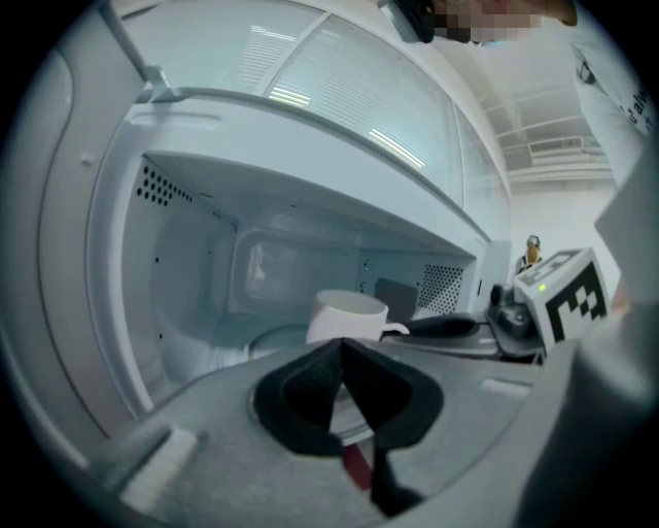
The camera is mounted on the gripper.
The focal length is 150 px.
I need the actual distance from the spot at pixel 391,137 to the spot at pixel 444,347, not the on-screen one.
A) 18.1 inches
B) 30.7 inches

B

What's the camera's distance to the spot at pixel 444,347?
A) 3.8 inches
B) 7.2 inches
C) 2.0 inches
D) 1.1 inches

A

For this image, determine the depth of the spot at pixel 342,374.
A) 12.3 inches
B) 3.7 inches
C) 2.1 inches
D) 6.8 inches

B

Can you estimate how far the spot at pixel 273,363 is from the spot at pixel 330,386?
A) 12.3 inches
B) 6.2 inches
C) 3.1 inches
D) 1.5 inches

D

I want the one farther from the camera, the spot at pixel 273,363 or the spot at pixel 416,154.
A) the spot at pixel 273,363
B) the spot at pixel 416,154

B

